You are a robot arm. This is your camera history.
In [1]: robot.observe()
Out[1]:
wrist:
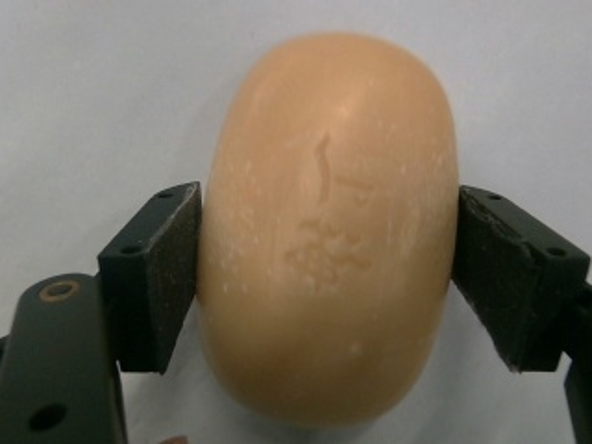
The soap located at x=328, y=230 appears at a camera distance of seventy-eight millimetres.
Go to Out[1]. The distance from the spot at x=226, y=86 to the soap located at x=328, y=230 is sixty millimetres.
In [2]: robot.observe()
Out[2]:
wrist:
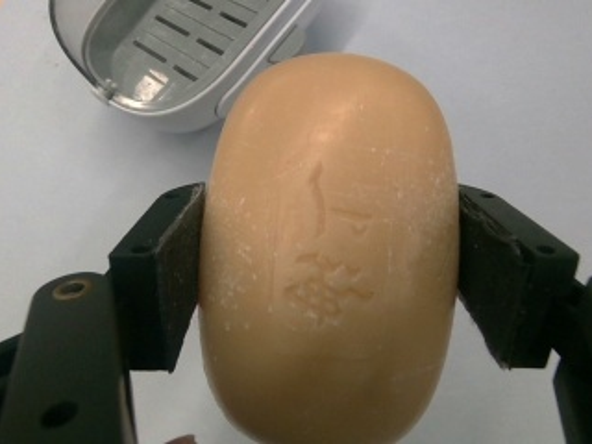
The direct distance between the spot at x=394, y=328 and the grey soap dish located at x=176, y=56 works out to one hundred fifty-three millimetres.
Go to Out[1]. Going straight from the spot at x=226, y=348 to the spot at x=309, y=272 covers twenty-five millimetres.
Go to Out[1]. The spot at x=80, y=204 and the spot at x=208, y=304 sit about fifty-two millimetres from each other.
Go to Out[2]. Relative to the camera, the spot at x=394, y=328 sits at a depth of eighty millimetres.
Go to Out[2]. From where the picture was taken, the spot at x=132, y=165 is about two hundred thirteen millimetres away.
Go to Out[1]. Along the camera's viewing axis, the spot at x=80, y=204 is one hundred ten millimetres out.
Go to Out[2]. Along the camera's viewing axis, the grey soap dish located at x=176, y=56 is one hundred seventy-seven millimetres out.
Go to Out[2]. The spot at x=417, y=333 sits eighty-three millimetres from the camera.
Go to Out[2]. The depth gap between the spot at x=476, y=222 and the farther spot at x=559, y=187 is one hundred seven millimetres.
